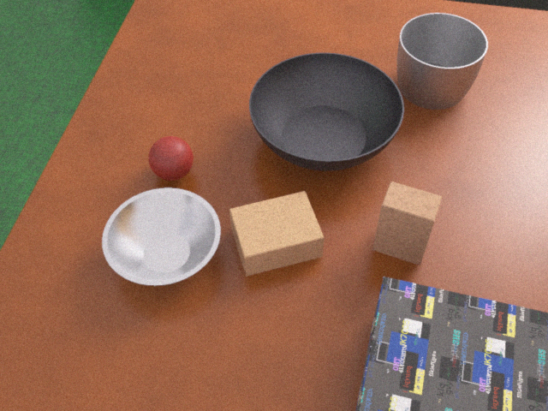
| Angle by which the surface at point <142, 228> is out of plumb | 44° |
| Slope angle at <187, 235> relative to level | 43° |
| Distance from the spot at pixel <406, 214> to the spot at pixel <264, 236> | 0.113m |
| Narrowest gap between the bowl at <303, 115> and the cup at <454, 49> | 0.023m |
